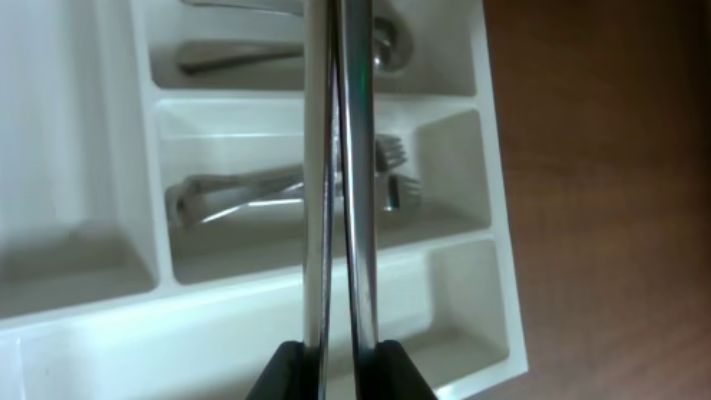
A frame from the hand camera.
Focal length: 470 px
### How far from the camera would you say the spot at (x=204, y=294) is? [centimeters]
About 24.0 cm.

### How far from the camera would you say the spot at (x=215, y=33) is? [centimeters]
About 29.8 cm.

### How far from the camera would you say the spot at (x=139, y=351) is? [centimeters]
About 26.2 cm.

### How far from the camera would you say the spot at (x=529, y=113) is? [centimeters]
About 47.5 cm.

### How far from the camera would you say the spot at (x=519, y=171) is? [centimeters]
About 46.1 cm.

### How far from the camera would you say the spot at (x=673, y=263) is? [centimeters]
About 62.1 cm.

